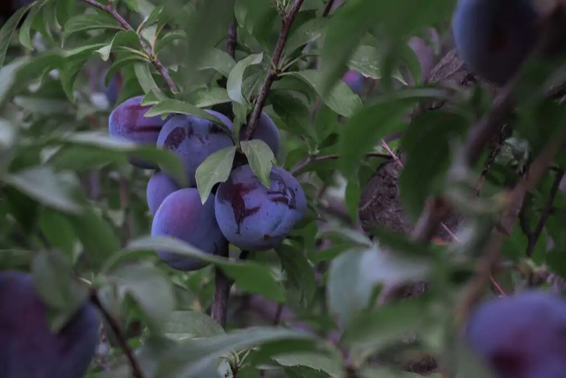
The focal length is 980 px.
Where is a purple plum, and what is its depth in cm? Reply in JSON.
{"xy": [259, 208], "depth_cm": 49.4}
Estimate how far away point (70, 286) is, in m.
0.337
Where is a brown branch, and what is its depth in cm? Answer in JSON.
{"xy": [331, 158], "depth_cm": 57.2}
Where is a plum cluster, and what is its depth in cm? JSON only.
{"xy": [224, 205], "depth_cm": 49.7}
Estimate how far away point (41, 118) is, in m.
0.720
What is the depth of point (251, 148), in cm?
48.0
